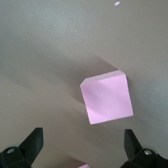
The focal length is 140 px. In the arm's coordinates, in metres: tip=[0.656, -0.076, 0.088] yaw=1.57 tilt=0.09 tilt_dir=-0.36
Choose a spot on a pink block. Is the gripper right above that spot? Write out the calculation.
Pink block: pixel (106, 98)
Going straight down, the gripper lands at: (88, 108)
Error right in the picture ~ 0.029 m
Error up in the picture ~ 0.038 m
Picture right, in the arm's axes = (cos(yaw), sin(yaw)) = (cos(1.57), sin(1.57)) = (0.001, 1.000)
Picture up, in the arm's axes = (-sin(yaw), cos(yaw)) = (-1.000, 0.001)
Move = error right * picture right + error up * picture up = 0.029 * (0.001, 1.000) + 0.038 * (-1.000, 0.001) = (-0.038, 0.029) m
Goal = tip + move = (0.656, -0.076) + (-0.038, 0.029) = (0.618, -0.047) m
Length of the move = sqrt((-0.038)**2 + 0.029**2) = 0.048 m
Lined up (within 0.02 m)? 0.048 >= 0.02, so no
